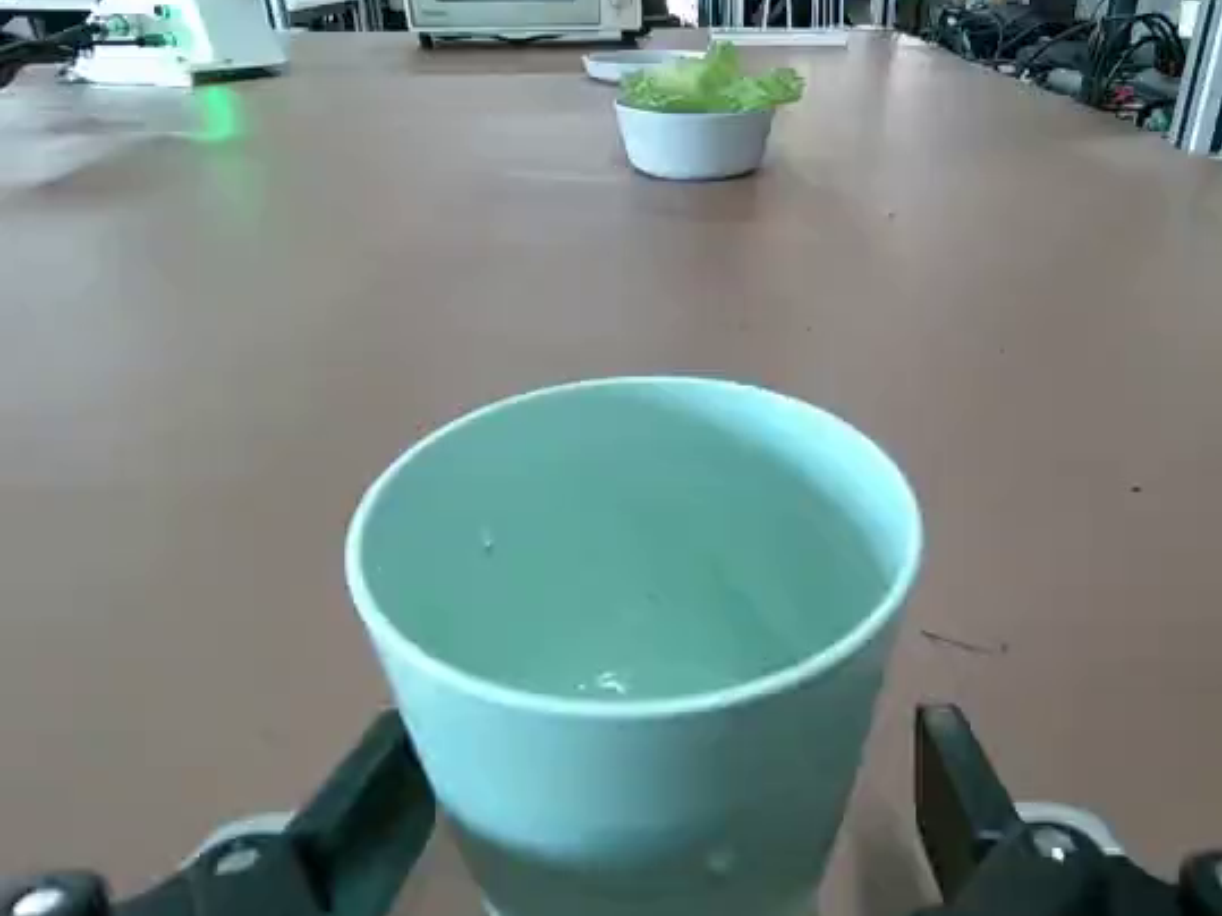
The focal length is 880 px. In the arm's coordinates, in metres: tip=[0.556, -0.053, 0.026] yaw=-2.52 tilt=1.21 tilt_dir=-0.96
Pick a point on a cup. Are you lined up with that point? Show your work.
Cup: at (635, 631)
Spot straight below the gripper: (682, 823)
Offset right in the image ≈ -0.010 m
Offset up in the image ≈ 0.014 m
Image right, in the arm's axes = (cos(yaw), sin(yaw)) = (cos(-2.52), sin(-2.52)) = (-0.813, -0.582)
Image up, in the arm's axes = (-sin(yaw), cos(yaw)) = (0.582, -0.813)
Move = offset right × image right + offset up × image up = -0.010 × (-0.813, -0.582) + 0.014 × (0.582, -0.813) = (0.016, -0.006) m
Goal = tip + move = (0.556, -0.053) + (0.016, -0.006) = (0.572, -0.059) m
Distance to move = √(0.016² + (-0.006)²) = 0.017 m
Lined up (within 0.02 m)? 0.017 < 0.02, so yes
